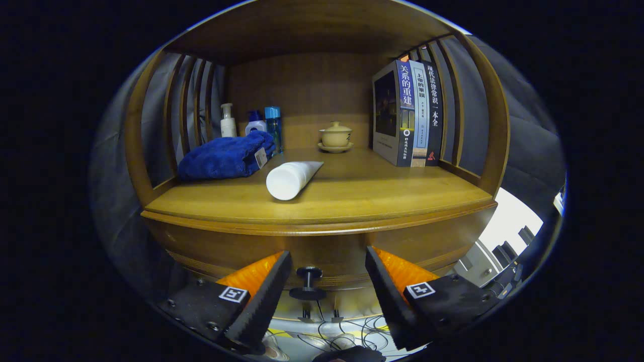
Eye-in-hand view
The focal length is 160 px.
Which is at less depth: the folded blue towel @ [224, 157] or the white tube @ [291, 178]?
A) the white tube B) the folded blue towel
A

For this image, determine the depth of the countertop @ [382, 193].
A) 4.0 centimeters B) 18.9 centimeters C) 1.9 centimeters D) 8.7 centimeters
B

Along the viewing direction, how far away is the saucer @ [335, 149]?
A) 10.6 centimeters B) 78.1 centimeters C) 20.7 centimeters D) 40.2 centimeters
D

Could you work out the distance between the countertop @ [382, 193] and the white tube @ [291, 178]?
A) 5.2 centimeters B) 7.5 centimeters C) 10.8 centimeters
C

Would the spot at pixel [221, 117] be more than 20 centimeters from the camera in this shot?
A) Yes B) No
A

